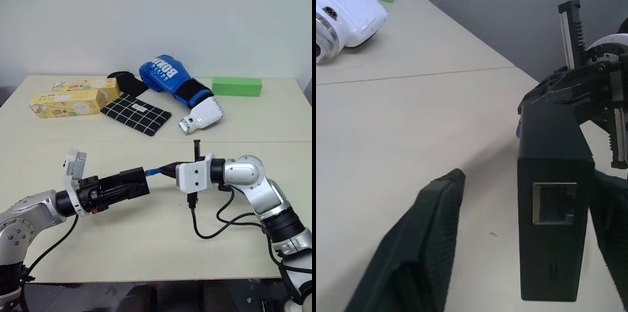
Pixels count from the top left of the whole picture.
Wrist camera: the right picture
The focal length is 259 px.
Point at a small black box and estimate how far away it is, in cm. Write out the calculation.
Location: (552, 196)
Endpoints: (518, 199), (587, 204)
Span in the image = sqrt((587 - 518)**2 + (204 - 199)**2) = 69 px
True span ~ 2.1 cm
Depth = focal length * true span / span in the image = 259 * 2.1 / 69 = 7.9 cm
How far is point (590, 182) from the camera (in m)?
0.077
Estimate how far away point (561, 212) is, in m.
0.081
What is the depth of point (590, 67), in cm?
15.3
